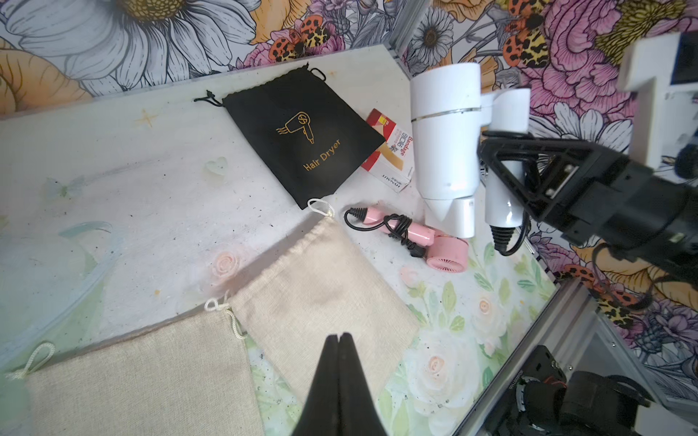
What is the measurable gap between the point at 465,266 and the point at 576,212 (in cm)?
24.9

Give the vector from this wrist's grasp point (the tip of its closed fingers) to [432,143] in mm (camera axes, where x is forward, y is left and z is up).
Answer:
(154, -92, 115)

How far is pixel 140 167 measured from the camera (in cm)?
37.7

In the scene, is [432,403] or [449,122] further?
[432,403]

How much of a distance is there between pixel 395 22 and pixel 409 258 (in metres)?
0.60

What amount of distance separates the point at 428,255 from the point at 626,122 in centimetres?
41.0

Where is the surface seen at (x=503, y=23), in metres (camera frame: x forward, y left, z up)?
(0.518, -0.343, 0.373)

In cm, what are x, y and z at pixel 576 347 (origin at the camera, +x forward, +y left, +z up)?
(50.4, -48.4, -26.4)

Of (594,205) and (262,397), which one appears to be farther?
(262,397)

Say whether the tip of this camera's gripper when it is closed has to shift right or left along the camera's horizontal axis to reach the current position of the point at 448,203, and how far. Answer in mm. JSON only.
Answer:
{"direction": "right", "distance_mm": 112}

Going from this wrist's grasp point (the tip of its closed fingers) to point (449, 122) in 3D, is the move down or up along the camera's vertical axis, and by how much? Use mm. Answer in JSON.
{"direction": "up", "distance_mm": 131}

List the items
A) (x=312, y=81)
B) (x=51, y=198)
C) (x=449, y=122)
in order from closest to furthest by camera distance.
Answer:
(x=449, y=122), (x=51, y=198), (x=312, y=81)

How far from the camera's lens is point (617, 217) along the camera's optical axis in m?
0.19

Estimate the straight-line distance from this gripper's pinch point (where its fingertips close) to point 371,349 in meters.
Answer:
0.33

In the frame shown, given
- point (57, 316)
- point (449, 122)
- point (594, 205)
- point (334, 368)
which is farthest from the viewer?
point (57, 316)

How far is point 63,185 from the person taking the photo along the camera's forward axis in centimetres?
33.9

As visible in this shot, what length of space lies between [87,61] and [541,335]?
0.90 meters

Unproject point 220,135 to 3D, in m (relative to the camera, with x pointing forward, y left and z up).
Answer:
(0.436, 0.215, 0.126)

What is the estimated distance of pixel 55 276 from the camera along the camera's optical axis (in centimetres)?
30.3

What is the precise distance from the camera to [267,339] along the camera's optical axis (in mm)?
344

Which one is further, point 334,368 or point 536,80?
point 536,80

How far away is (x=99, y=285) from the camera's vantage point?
312 millimetres

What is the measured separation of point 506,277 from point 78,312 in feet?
2.31

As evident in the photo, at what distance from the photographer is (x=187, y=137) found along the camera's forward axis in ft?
1.36

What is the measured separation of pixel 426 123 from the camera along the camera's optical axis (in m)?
0.25

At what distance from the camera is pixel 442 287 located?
461 mm

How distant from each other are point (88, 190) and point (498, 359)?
70.8 centimetres
